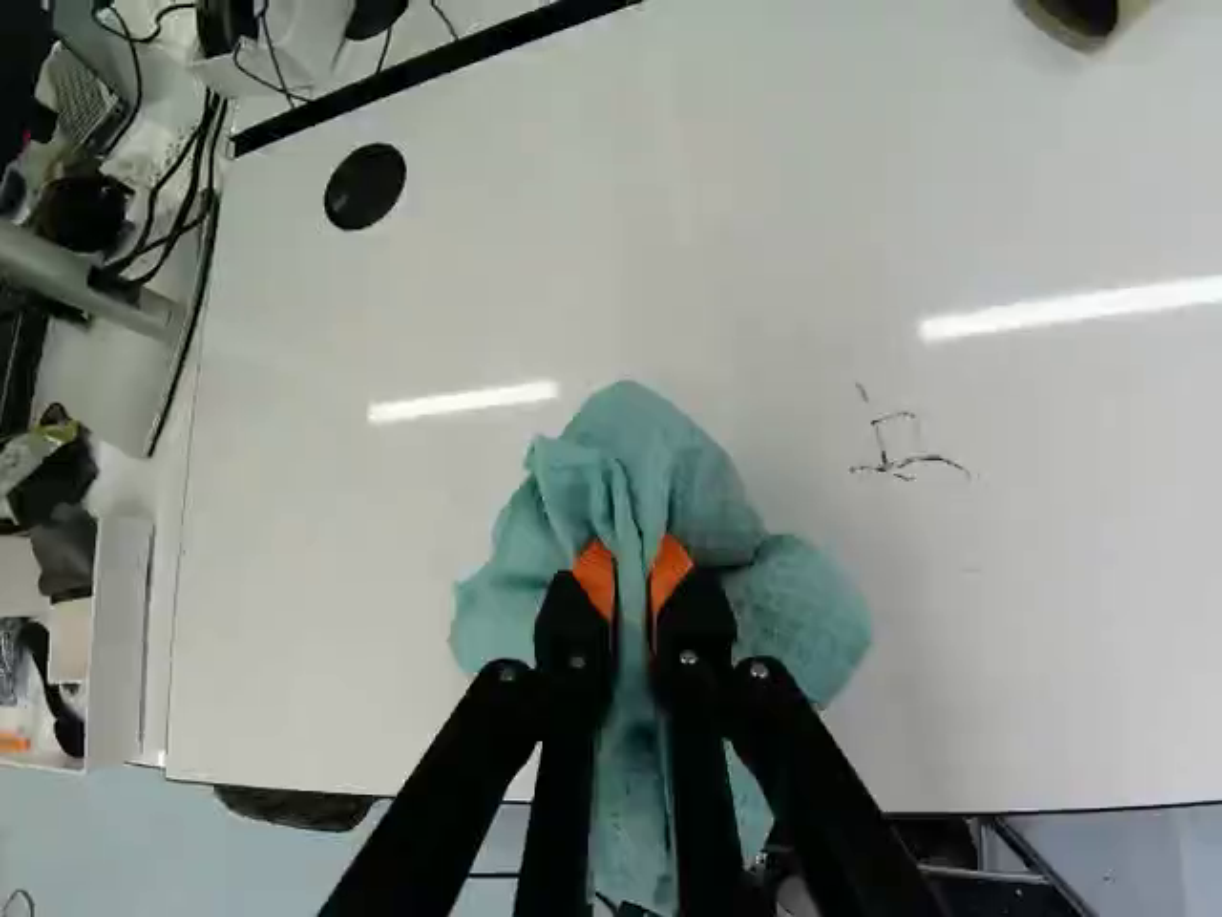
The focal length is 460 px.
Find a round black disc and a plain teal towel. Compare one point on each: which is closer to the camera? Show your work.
Round black disc: at (367, 182), depth: about 41.7 cm
Plain teal towel: at (634, 472), depth: about 14.6 cm
Compare the depths: 14.6 < 41.7
Closer to the camera: plain teal towel
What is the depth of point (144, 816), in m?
1.19
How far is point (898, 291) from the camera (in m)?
0.28
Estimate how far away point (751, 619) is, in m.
0.15
